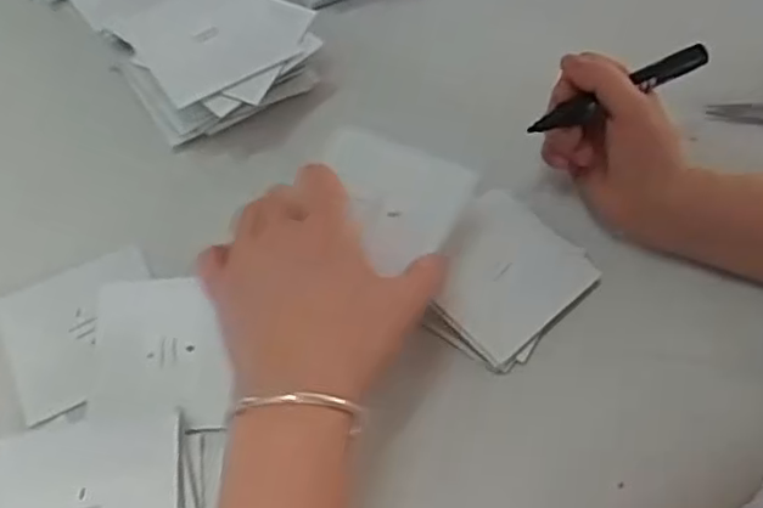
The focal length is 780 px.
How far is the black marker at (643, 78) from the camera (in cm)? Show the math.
Opposite edges: (531, 133), (705, 46)
True span parallel to the image plane ≈ 11.8 cm
Span in pixels = √((705 - 531)² + (133 - 46)²) = 195 px
Depth = focal length · true span / span in pixels = 780 · 11.8 / 195 = 47.2 cm
